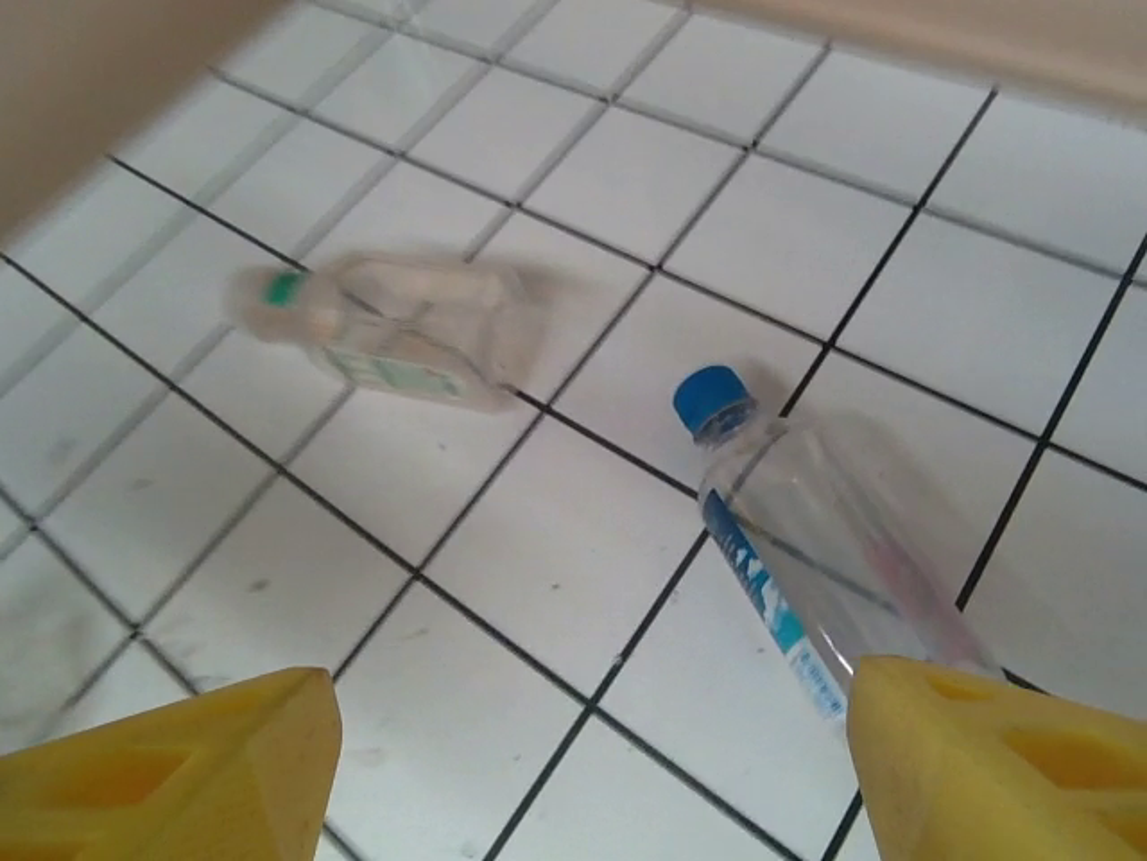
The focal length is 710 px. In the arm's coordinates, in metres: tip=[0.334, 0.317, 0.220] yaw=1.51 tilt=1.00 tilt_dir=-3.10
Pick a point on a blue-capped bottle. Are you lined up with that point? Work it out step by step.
Blue-capped bottle: at (834, 556)
Where the gripper would land if lowered straight down: (670, 798)
Offset right in the image ≈ 0.076 m
Offset up in the image ≈ 0.090 m
Image right, in the arm's axes = (cos(yaw), sin(yaw)) = (cos(1.51), sin(1.51)) = (0.061, 0.998)
Image up, in the arm's axes = (-sin(yaw), cos(yaw)) = (-0.998, 0.061)
Move = offset right × image right + offset up × image up = 0.076 × (0.061, 0.998) + 0.090 × (-0.998, 0.061) = (-0.085, 0.081) m
Target = tip + move = (0.334, 0.317) + (-0.085, 0.081) = (0.249, 0.398) m
Distance to move = √((-0.085)² + 0.081²) = 0.117 m
Lined up (within 0.02 m)? 0.117 ≥ 0.02, so no
